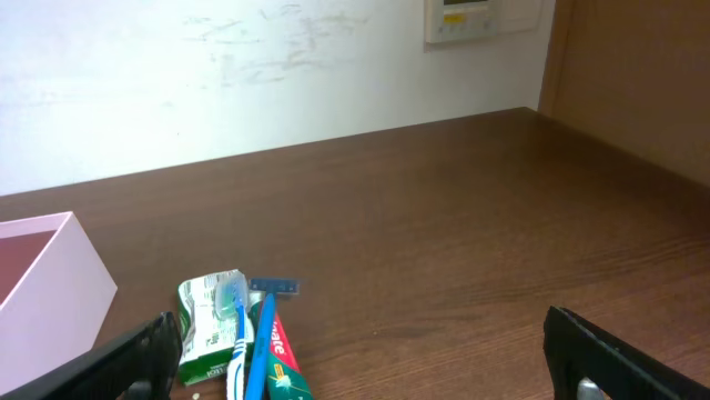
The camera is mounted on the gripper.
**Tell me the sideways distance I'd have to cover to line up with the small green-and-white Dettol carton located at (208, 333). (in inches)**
Left: 4 in

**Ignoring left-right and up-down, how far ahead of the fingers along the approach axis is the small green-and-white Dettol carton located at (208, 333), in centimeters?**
~13 cm

